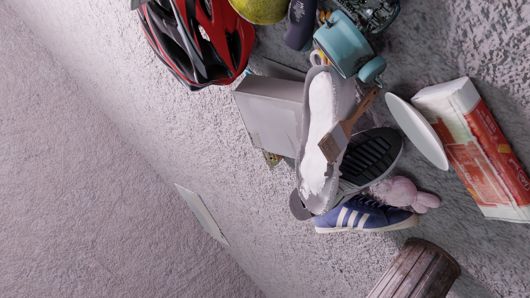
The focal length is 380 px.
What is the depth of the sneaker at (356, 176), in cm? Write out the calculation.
Opposite edges: (300, 220), (396, 130)
Real size across the line of sight ≈ 24.2 cm
Apparent size = √((396 - 300)² + (220 - 130)²) = 132 px
Distance = focal length · real size / apparent size = 380 · 24.2 / 132 = 69.7 cm
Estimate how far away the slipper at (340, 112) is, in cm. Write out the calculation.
Opposite edges: (334, 68), (313, 213)
Real size across the line of sight ≈ 23.4 cm
Apparent size = √((334 - 313)² + (213 - 68)²) = 147 px
Distance = focal length · real size / apparent size = 380 · 23.4 / 147 = 60.5 cm
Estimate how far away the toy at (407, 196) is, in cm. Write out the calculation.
Opposite edges: (375, 185), (440, 203)
Real size across the line of sight ≈ 12.0 cm
Apparent size = √((440 - 375)² + (203 - 185)²) = 67 px
Distance = focal length · real size / apparent size = 380 · 12.0 / 67 = 68.1 cm
